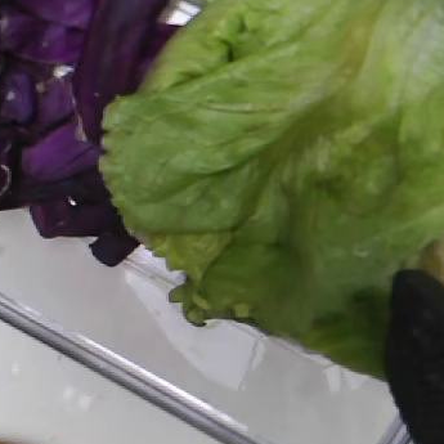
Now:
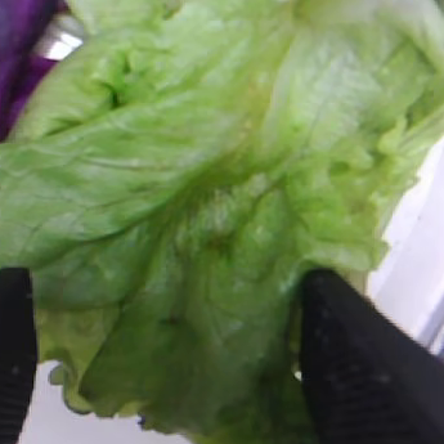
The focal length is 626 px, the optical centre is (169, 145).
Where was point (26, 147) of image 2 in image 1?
[156, 96]
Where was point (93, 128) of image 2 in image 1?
[213, 78]
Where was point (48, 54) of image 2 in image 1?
[170, 21]
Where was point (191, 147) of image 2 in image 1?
[297, 92]
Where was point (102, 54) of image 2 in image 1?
[222, 16]
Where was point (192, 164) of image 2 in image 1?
[298, 106]
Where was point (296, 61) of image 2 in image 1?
[391, 18]
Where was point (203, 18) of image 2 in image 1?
out of view
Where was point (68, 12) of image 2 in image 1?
out of view
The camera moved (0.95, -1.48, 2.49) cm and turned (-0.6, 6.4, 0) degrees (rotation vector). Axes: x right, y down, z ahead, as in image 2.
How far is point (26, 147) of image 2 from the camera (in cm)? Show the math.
In image 1: (156, 96)
Lens distortion: small
With the camera's turn undone = (156, 96) rotated by (0.6, -6.4, 0) degrees = (86, 89)
Disparity in x = 86 − 26 = 60 px
Pixels from centre = 86 − 169 = -83 px
Depth = (focal length × move right − pixels from centre × move ahead) / disparity = (626 × 0.95 − (-83) × 2.49) / 60 = (594.7 − (-206.67)) / 60 = 801.37 / 60 = 13.4 cm
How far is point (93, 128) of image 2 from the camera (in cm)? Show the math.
In image 1: (213, 78)
Lens distortion: small
With the camera's turn undone = (213, 78) rotated by (0.6, -6.4, 0) degrees = (143, 71)
Disparity in y = 71 − 128 = -57 px
Pixels from centre = 71 − 145 = -74 px
Depth = (focal length × move down − pixels from centre × move ahead) / disparity = (626 × (-1.48) − (-74) × 2.49) / (-57) = (-926.48 − (-184.26)) / (-57) = -742.22 / (-57) = 13.0 cm
